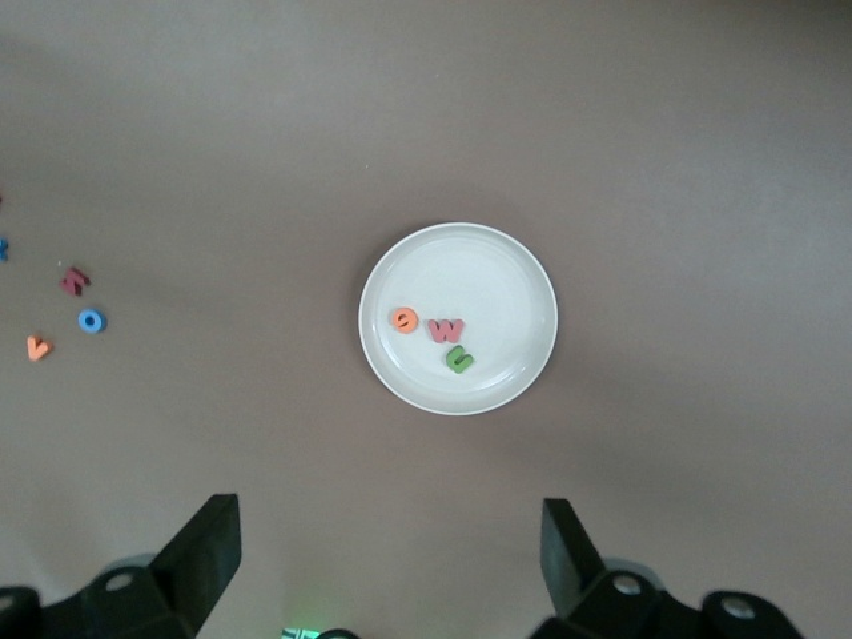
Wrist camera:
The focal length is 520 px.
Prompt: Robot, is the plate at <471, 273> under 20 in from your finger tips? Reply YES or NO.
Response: YES.

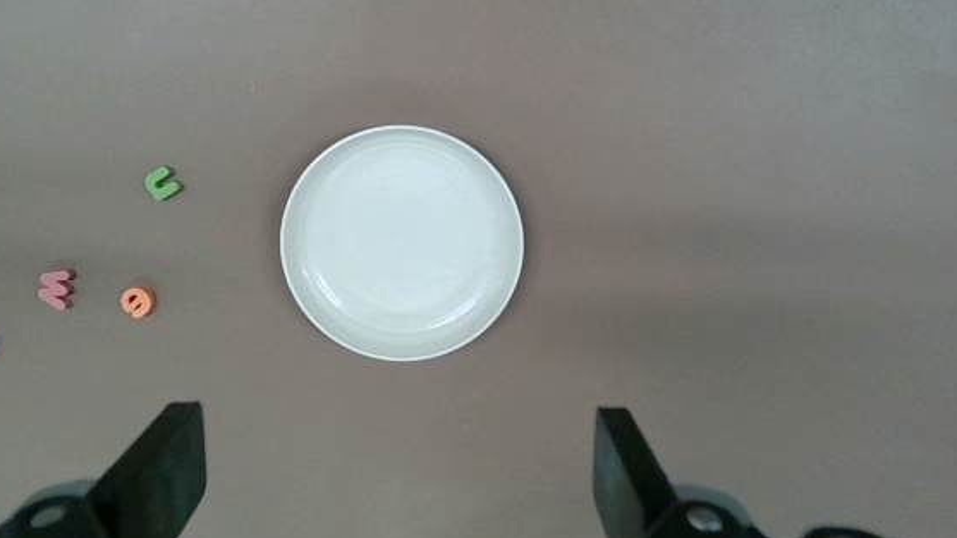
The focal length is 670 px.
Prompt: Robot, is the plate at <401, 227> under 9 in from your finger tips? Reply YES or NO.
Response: NO.

